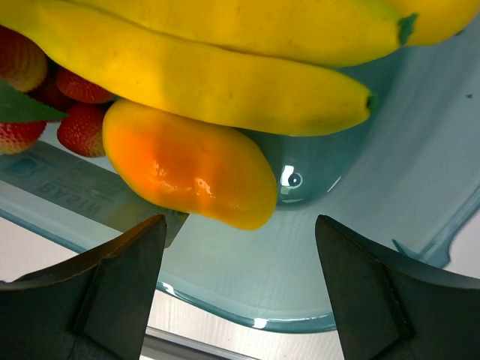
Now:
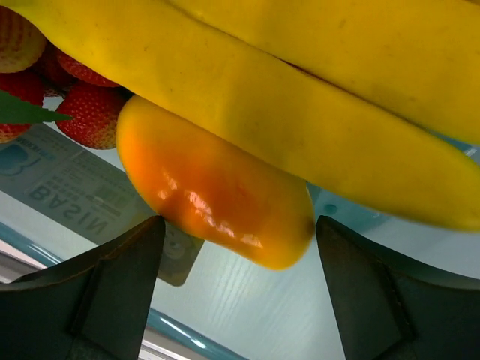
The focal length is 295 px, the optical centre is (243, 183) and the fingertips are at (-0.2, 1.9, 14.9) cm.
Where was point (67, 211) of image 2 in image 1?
[69, 199]
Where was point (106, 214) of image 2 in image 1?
[101, 200]
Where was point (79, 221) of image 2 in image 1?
[79, 206]
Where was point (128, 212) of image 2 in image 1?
[120, 199]
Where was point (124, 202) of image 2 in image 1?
[116, 193]
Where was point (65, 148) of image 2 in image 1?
[67, 159]
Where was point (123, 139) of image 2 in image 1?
[108, 131]
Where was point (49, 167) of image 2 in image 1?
[54, 172]
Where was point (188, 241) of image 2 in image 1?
[172, 217]
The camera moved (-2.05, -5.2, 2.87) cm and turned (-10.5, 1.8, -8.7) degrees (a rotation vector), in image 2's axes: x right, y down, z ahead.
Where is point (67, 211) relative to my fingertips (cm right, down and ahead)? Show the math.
In image 1: (69, 199)
Lens distortion: small
Corrected for the turn = (69, 199) rotated by (10.5, -1.8, 8.7) degrees = (57, 116)
Shift in y = 116 - 211 = -95 px
Pixels from centre = 116 - 183 = -67 px
Depth = (focal length × move down - pixels from centre × move ahead) / shift = (295 × (-5.2) - (-67) × 2.87) / (-95) = (-1534 - (-192.29)) / (-95) = -1341.71 / (-95) = 14.1 cm
Right of the camera = (x - centre x) × depth / focal length = (67 - 243) × 14.1 / 295 = -8.4 cm
Down from the camera = (y - centre y) × depth / focal length = (211 - 183) × 14.1 / 295 = 1.3 cm
From the fingertips = (right, down, depth) - fingertips = (-8.4, 1.3, 14.1) - (-0.2, 1.9, 14.9) = (-8.2, -0.6, -0.8) cm
Is that point where the fingertips would close? no
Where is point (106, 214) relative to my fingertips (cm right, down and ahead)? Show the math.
In image 1: (101, 200)
Lens distortion: small
Corrected for the turn = (101, 200) rotated by (10.5, -1.8, 8.7) degrees = (91, 123)
Shift in y = 123 - 214 = -91 px
Pixels from centre = 123 - 183 = -60 px
Depth = (focal length × move down - pixels from centre × move ahead) / shift = (295 × (-5.2) - (-60) × 2.87) / (-91) = (-1534 - (-172.2)) / (-91) = -1361.8 / (-91) = 15.0 cm
Right of the camera = (x - centre x) × depth / focal length = (106 - 243) × 15.0 / 295 = -7.0 cm
Down from the camera = (y - centre y) × depth / focal length = (214 - 183) × 15.0 / 295 = 1.6 cm
From the fingertips = (right, down, depth) - fingertips = (-7.0, 1.6, 15.0) - (-0.2, 1.9, 14.9) = (-6.8, -0.3, 0.1) cm
Is that point where the fingertips would close? no
